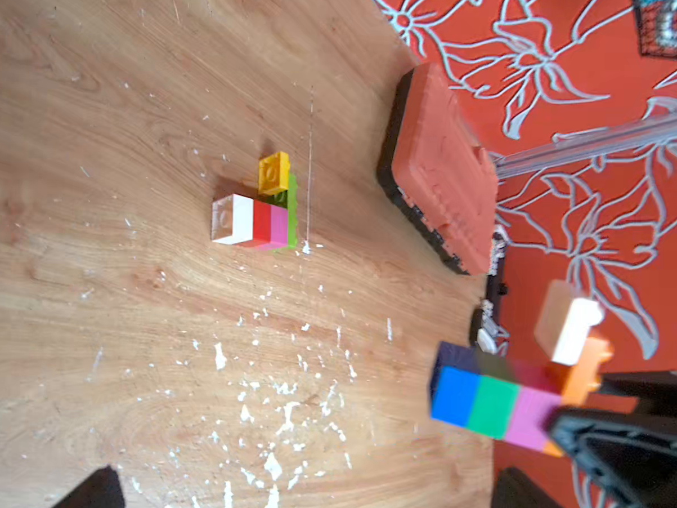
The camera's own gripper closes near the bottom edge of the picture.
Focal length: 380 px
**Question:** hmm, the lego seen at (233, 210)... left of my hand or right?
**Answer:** Left

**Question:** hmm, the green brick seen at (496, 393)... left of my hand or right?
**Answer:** Right

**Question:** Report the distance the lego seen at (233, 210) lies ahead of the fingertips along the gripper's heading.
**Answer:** 222 millimetres

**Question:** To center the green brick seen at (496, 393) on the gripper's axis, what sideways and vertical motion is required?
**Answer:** Right: 103 millimetres, down: 60 millimetres

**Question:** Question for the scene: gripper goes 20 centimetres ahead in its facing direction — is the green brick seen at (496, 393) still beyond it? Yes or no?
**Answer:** No

